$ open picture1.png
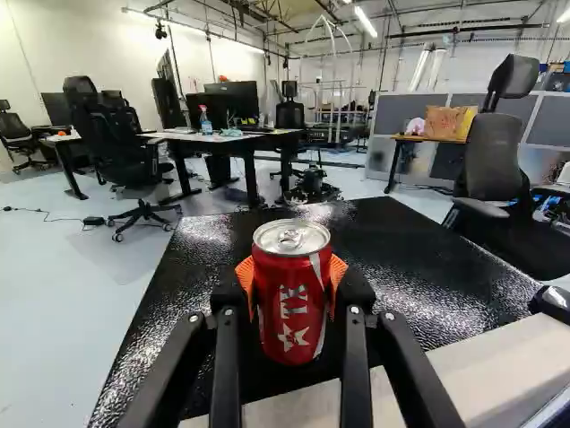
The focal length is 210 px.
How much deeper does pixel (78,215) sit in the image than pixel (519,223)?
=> 53.3 in.
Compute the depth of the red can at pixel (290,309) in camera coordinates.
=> 5.7 in.
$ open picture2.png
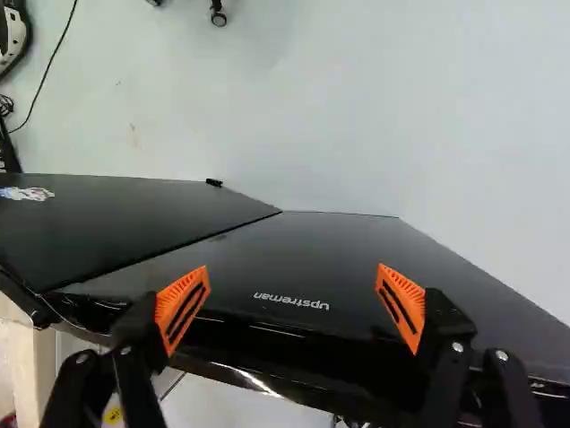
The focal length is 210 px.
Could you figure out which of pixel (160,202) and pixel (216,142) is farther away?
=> Pixel (216,142).
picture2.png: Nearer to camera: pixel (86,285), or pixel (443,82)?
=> Pixel (86,285).
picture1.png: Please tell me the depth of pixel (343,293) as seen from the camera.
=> 5.3 in.
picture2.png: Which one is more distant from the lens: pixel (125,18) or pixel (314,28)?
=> Pixel (125,18).
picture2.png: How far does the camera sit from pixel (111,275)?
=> 9.6 in.
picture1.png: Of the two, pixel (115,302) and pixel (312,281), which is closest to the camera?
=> Pixel (312,281).
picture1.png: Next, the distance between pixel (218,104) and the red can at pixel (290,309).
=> 87.8 in.
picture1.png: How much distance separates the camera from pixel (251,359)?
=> 6.9 in.
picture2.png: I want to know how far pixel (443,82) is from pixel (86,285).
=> 41.4 in.
